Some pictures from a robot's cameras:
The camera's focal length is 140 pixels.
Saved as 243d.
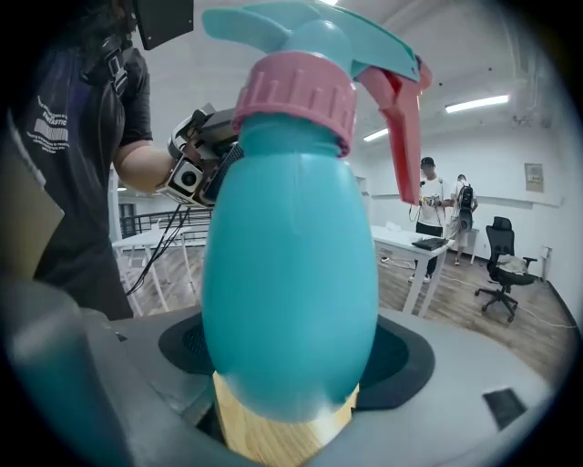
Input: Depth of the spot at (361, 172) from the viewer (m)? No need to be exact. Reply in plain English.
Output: Its depth is about 5.1 metres.
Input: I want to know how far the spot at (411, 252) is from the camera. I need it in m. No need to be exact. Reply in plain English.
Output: Maybe 0.7 metres.
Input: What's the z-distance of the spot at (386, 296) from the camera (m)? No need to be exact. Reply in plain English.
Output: Its depth is about 1.4 metres.
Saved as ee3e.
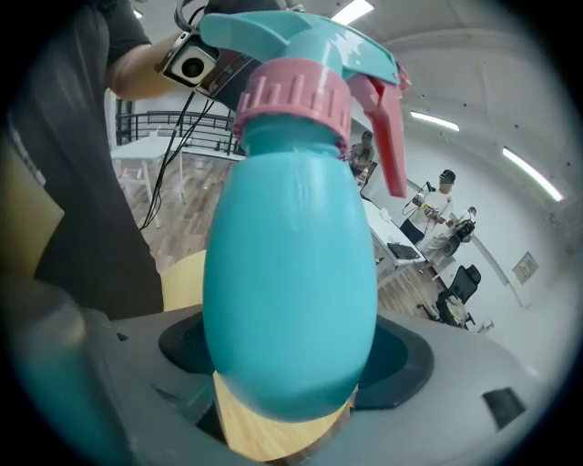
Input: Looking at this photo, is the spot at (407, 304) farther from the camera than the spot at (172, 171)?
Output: no
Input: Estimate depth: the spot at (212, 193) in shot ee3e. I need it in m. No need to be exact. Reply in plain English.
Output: About 2.1 metres from the camera.
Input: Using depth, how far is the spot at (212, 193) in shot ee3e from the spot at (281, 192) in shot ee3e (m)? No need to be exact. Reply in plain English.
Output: Estimated: 2.5 metres.
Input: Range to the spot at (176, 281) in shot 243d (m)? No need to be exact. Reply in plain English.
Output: Maybe 1.9 metres.
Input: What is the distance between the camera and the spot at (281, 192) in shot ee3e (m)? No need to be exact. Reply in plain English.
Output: Roughly 0.1 metres from the viewpoint.
